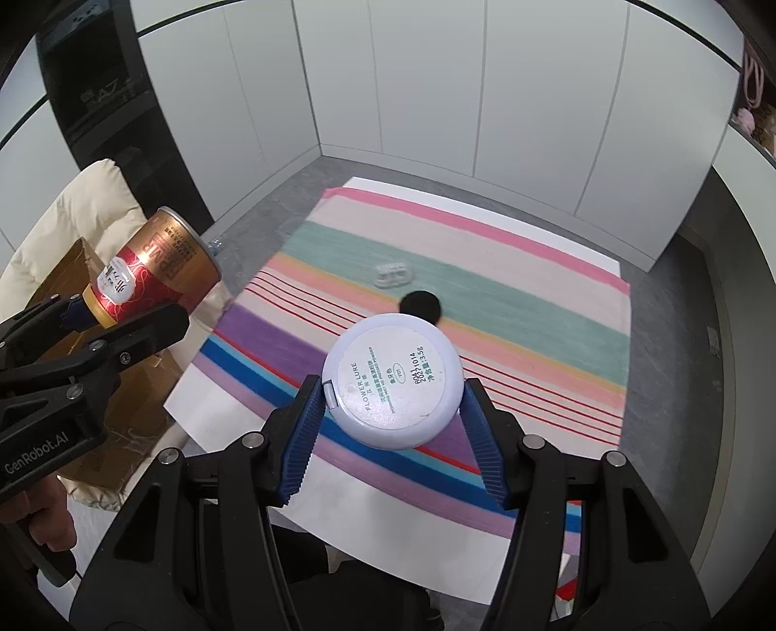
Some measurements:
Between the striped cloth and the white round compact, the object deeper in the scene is the striped cloth.
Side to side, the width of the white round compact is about 0.056 m.
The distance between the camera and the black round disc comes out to 0.378 m.
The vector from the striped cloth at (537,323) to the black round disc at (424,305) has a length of 0.154 m.
